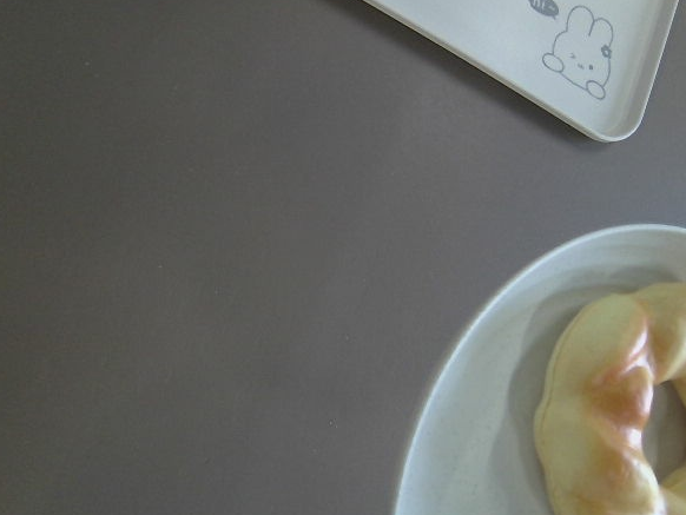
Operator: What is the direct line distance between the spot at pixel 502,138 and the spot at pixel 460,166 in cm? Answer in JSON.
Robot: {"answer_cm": 4}
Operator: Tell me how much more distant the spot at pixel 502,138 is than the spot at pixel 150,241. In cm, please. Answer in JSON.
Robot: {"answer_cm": 7}
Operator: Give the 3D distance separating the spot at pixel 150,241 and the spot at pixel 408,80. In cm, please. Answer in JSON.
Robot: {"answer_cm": 20}
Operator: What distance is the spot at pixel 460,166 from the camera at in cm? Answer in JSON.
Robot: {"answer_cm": 38}
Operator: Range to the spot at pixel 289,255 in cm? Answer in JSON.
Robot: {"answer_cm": 34}
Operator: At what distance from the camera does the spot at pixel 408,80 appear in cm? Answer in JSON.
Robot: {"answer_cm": 37}
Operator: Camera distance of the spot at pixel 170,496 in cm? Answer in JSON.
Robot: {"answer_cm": 31}
